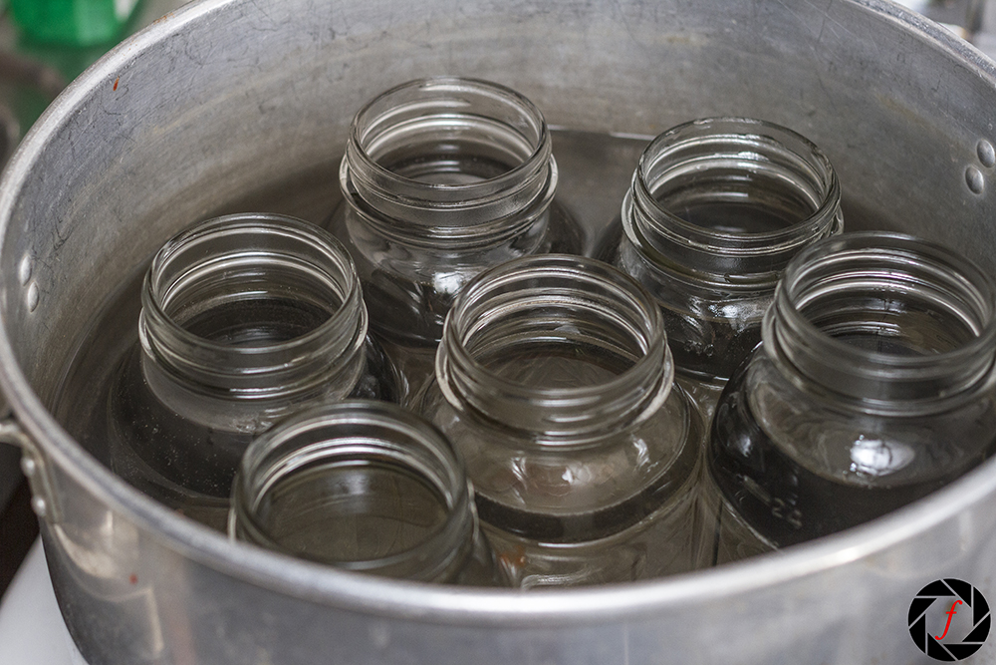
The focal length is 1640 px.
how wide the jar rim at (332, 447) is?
Approx. 6.7 centimeters.
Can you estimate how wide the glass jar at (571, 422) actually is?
Approx. 7.0 centimeters.
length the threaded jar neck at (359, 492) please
Approx. 7.1 centimeters.
